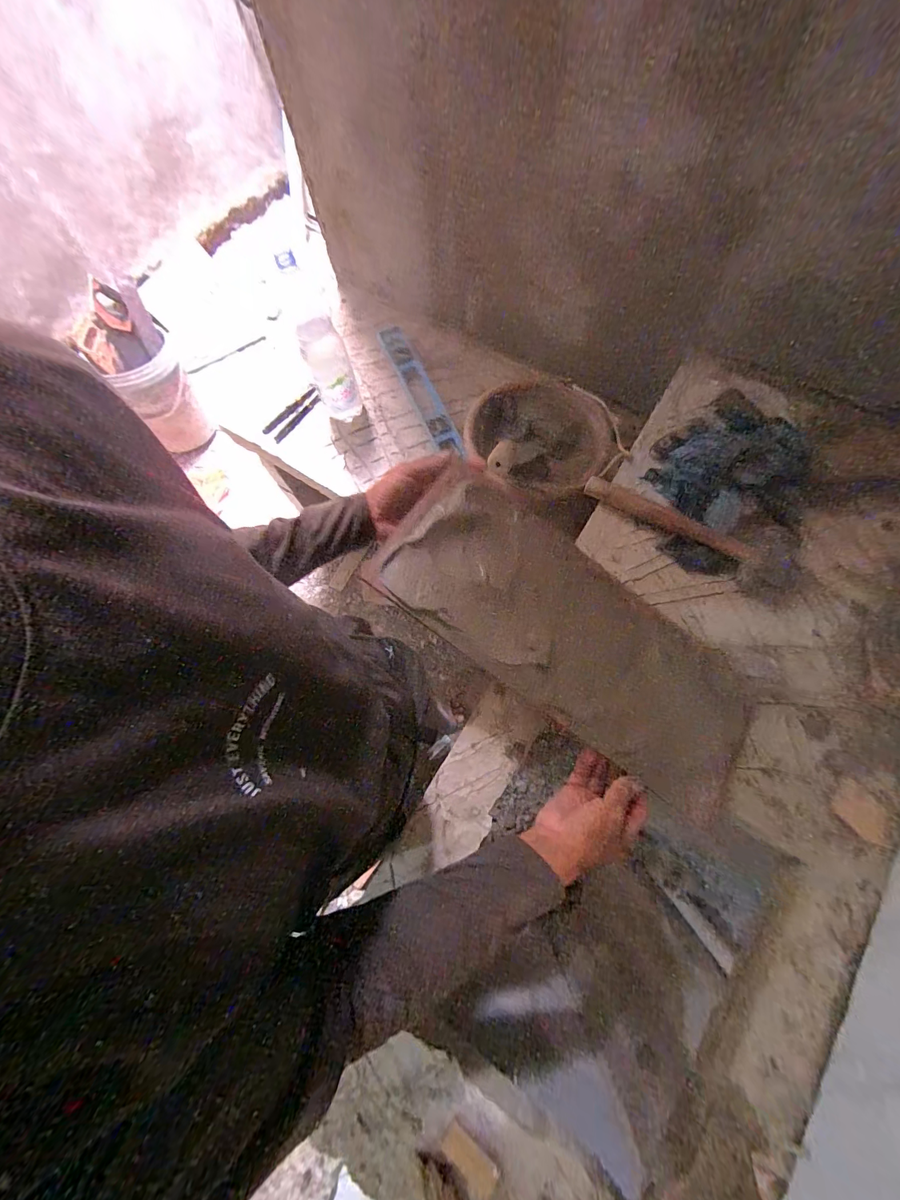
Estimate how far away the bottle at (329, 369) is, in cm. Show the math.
Edges: (308, 319), (352, 421)
Actual size ~ 22.8 cm
Size in the image = sqrt((352 - 308)**2 + (421 - 319)**2) = 111 px
Focal length ~ 410 px
Distance from the camera = focal length * actual size / size in the image = 410 * 22.8 / 111 = 84.2 cm
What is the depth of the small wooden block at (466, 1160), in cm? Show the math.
Edges: (449, 1124), (492, 1199)
Actual size ~ 8.7 cm
Size in the image = sqrt((492 - 449)**2 + (1199 - 1124)**2) = 86 px
Distance from the camera = focal length * actual size / size in the image = 410 * 8.7 / 86 = 41.5 cm
